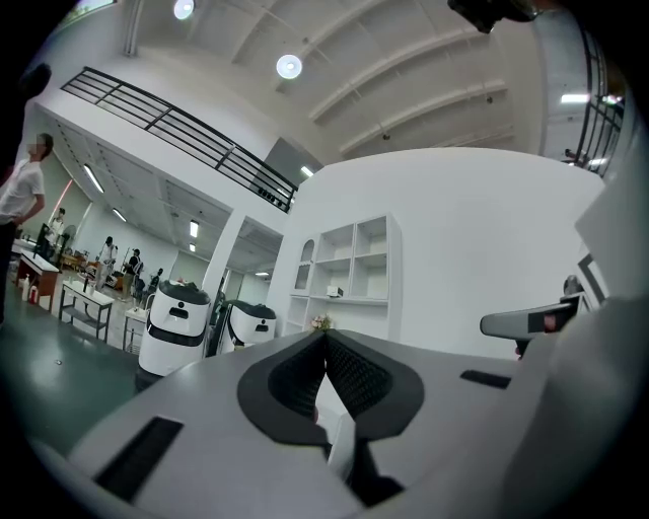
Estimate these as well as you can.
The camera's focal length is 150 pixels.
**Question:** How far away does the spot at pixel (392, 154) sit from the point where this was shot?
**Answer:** about 1.61 meters

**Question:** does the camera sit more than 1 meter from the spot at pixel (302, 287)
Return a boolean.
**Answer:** true

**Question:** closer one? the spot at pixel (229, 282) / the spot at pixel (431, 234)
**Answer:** the spot at pixel (431, 234)

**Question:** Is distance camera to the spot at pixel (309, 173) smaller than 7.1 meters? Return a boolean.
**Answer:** true

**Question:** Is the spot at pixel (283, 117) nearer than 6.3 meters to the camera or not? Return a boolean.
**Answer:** true

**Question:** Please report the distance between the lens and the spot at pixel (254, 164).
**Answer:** about 2.71 meters

